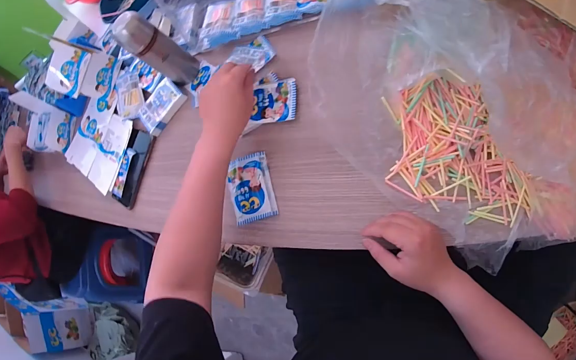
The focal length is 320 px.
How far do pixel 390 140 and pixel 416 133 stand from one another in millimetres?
40

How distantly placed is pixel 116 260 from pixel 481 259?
149.9cm

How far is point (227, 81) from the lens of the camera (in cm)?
42.5

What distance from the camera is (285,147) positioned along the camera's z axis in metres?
0.504

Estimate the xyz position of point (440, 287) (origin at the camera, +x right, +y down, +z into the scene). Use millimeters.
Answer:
(190, 145, 359)

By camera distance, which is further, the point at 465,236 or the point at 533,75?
the point at 465,236

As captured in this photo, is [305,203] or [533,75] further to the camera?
[305,203]

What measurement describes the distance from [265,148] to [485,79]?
354 mm

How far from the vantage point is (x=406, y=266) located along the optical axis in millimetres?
372

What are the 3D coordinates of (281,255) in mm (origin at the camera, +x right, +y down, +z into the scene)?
(-14, 141, 579)

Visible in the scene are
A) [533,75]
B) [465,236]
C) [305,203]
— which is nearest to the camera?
[533,75]

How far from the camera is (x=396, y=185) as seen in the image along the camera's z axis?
0.435 meters

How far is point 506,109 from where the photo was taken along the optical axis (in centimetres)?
27.1

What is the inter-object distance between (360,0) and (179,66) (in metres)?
0.363

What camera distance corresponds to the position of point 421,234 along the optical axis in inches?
14.01

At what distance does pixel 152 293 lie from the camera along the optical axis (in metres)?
0.359

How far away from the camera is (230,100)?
42.2 centimetres

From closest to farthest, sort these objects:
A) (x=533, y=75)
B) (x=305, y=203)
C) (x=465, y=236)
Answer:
(x=533, y=75) < (x=465, y=236) < (x=305, y=203)

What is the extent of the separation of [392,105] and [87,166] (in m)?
0.677

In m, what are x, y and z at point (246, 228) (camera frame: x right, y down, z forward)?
(-0.069, 0.082, 0.521)

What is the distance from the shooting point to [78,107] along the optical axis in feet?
2.359

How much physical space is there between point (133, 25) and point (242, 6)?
220mm
